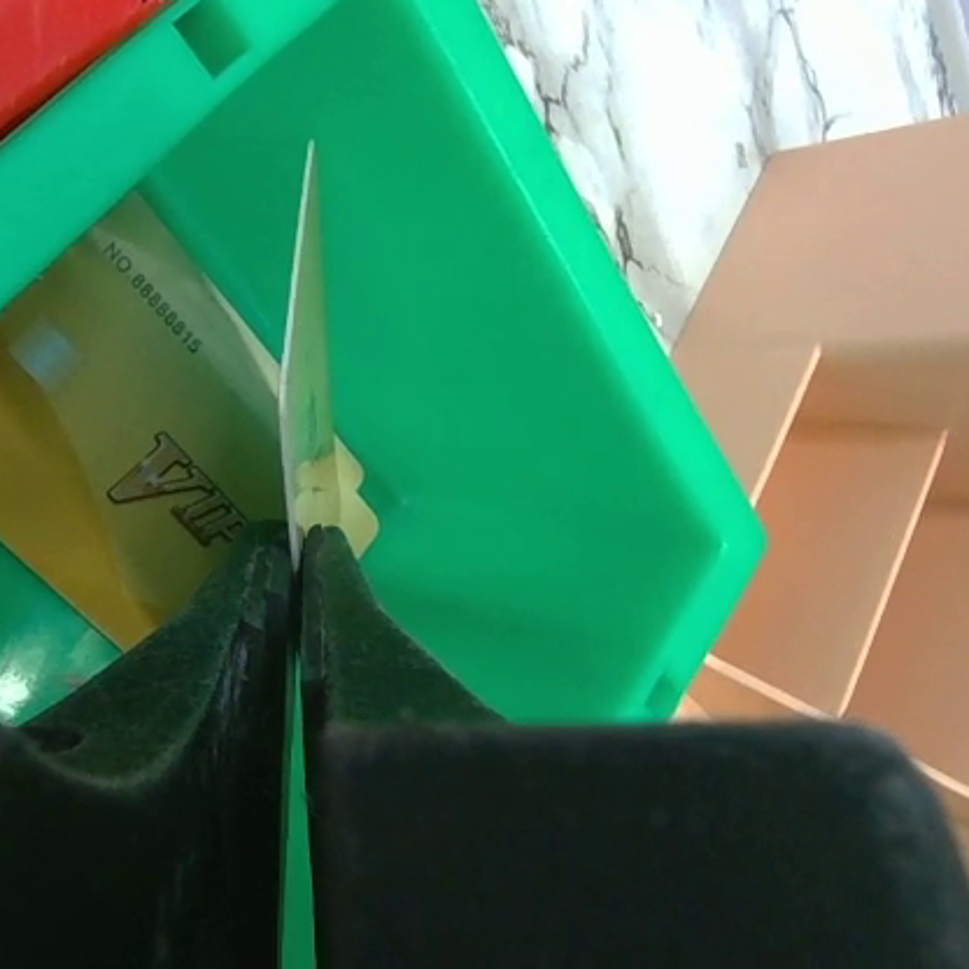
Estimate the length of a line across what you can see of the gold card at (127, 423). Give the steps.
True size: about 5.7 cm
Opposite edges: (2, 541), (239, 320)
Apparent size = sqrt((239 - 2)^2 + (541 - 320)^2) = 324 px
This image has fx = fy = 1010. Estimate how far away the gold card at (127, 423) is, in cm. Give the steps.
Depth = focal length * true size / apparent size = 1010 * 5.7 / 324 = 17.8 cm
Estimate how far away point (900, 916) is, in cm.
3.0
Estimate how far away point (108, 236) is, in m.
0.172
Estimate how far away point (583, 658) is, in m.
0.156
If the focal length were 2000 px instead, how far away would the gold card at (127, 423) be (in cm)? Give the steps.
Depth = focal length * true size / apparent size = 2000 * 5.7 / 324 = 35.2 cm
